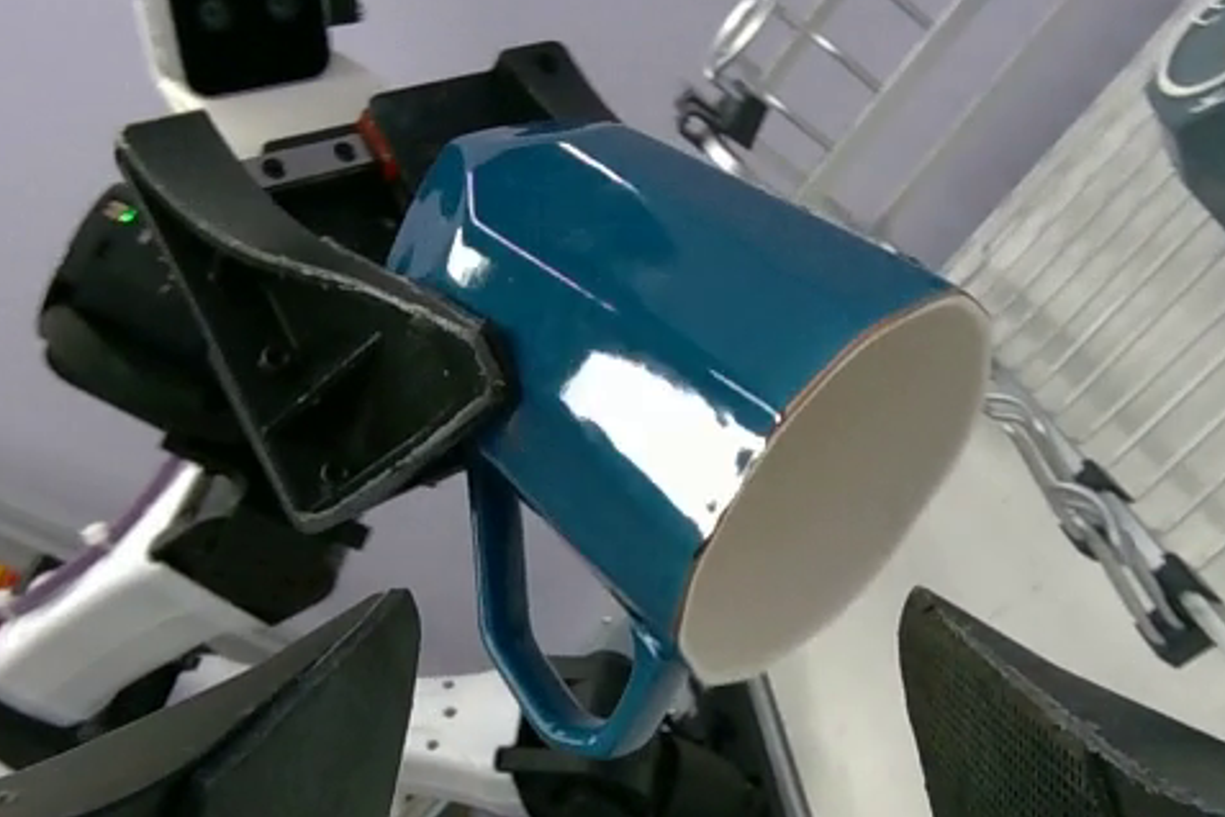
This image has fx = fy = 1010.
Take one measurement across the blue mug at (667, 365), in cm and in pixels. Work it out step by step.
Real size ~ 10.9 cm
Edge pixels: (514, 692), (751, 188)
Apparent size = sqrt((751 - 514)**2 + (692 - 188)**2) = 557 px
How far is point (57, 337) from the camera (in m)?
0.301
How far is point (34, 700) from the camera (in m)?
0.470
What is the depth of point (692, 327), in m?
0.158
